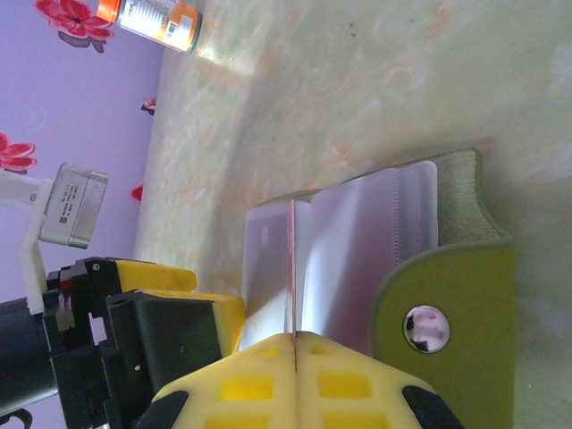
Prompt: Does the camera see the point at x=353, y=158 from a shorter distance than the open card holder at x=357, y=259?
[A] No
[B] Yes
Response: [A] No

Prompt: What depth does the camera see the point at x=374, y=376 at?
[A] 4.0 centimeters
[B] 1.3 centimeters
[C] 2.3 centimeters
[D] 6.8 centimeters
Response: [D] 6.8 centimeters

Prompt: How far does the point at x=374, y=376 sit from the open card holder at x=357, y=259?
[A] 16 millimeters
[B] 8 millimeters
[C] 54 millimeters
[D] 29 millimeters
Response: [C] 54 millimeters

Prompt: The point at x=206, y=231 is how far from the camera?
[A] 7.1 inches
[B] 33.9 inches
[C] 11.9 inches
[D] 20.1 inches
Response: [C] 11.9 inches

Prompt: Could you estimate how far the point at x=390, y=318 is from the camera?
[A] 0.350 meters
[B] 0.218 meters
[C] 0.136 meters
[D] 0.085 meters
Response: [D] 0.085 meters

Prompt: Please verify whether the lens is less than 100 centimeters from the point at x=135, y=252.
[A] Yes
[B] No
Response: [A] Yes

